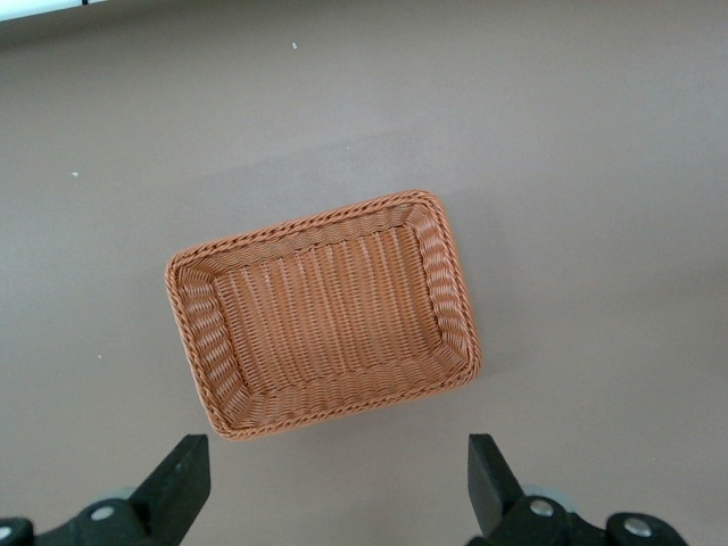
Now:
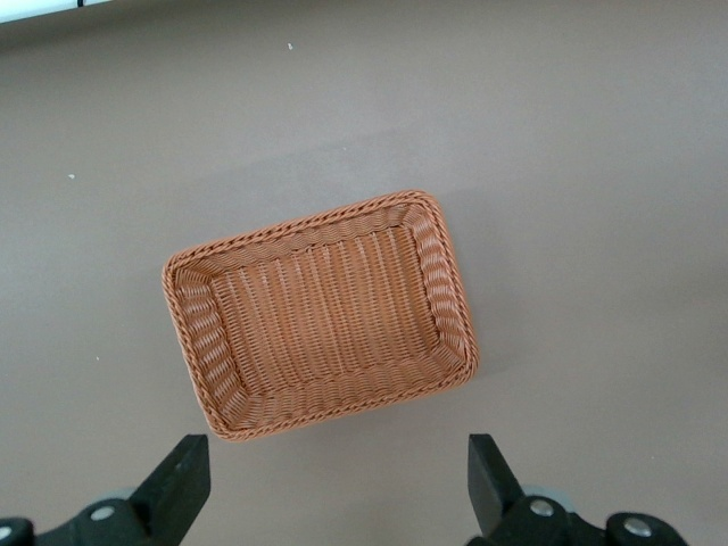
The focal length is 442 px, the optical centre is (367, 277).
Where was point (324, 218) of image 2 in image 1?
[328, 218]
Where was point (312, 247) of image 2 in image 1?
[315, 246]
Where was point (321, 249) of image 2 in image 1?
[324, 249]
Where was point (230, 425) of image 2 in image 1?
[232, 424]
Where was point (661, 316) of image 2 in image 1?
[663, 318]
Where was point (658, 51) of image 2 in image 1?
[662, 53]
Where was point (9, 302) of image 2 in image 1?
[12, 299]
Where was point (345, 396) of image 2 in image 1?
[347, 395]
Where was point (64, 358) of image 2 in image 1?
[66, 356]
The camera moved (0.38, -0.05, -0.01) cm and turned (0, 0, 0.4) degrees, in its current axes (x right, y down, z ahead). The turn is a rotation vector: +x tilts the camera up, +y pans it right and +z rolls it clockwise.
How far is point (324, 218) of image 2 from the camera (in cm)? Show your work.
In image 1: (328, 218)
Lens distortion: small
With the camera's turn undone = (328, 218) rotated by (0, 0, -0.4) degrees = (328, 218)
Disparity in x = 328 - 324 = 4 px, too small to triangulate
Depth ≈ 51.2 cm
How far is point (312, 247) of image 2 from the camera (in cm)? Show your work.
In image 1: (315, 246)
Lens distortion: small
With the camera's turn undone = (315, 246) rotated by (0, 0, -0.4) degrees = (315, 246)
Disparity in x = 315 - 312 = 3 px, too small to triangulate
Depth ≈ 56.6 cm
